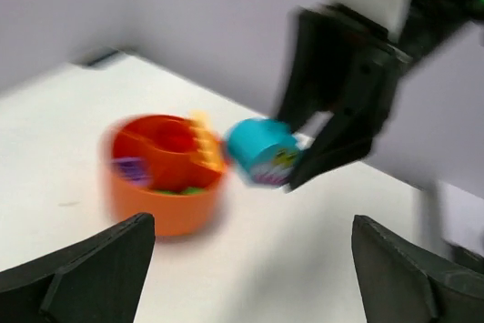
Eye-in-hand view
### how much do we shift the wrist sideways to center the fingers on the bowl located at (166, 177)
11.6 cm left

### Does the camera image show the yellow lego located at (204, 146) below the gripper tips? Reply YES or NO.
NO

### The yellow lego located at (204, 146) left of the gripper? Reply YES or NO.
YES

